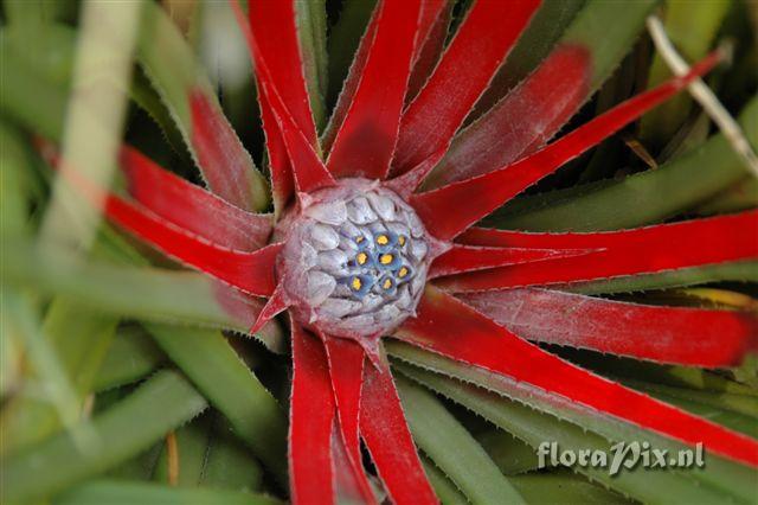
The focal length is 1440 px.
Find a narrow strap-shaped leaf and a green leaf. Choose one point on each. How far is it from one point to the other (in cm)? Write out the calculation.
Narrow strap-shaped leaf: pixel (534, 162), depth ≈ 38.4 cm
Green leaf: pixel (636, 191), depth ≈ 42.2 cm
Gap in the image plane ≈ 3.4 cm
Depth gap = 42.2 - 38.4 = 3.8 cm
Distance = sqrt(gap in the image plane^2 + depth gap^2) = sqrt(3.4^2 + 3.8^2) = 5.1 cm
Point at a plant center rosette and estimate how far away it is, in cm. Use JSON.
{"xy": [353, 260], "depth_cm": 38.1}
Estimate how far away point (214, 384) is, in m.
0.369
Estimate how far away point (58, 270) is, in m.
0.294
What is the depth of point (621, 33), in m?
0.400
